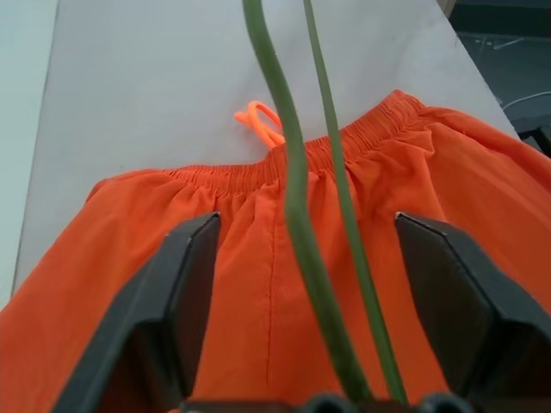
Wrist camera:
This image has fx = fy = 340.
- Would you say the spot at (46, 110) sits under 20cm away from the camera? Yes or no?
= no
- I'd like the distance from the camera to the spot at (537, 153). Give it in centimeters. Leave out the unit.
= 20.7
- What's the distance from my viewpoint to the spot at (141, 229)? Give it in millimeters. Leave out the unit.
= 199
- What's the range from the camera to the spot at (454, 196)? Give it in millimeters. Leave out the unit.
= 205
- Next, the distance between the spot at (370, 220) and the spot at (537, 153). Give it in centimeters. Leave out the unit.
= 11.0
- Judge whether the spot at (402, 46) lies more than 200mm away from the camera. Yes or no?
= yes
